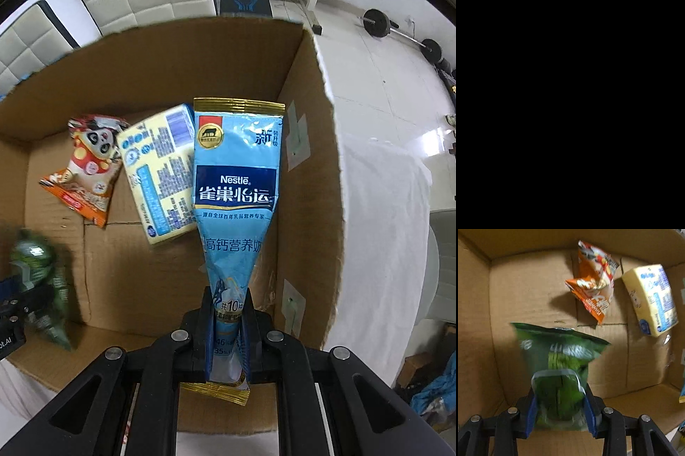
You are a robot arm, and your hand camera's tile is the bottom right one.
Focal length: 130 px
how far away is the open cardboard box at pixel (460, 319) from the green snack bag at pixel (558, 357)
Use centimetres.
11.7 cm
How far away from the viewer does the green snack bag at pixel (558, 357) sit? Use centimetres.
8.9 cm
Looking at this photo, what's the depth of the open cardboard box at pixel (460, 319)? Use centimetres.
9.8 cm
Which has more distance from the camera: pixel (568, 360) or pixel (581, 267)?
Pixel (581, 267)
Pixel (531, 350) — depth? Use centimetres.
8.8 cm
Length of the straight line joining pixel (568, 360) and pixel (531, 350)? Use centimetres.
2.8 cm
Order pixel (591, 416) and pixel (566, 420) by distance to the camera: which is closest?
Pixel (591, 416)
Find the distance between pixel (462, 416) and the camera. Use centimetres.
7.6 cm
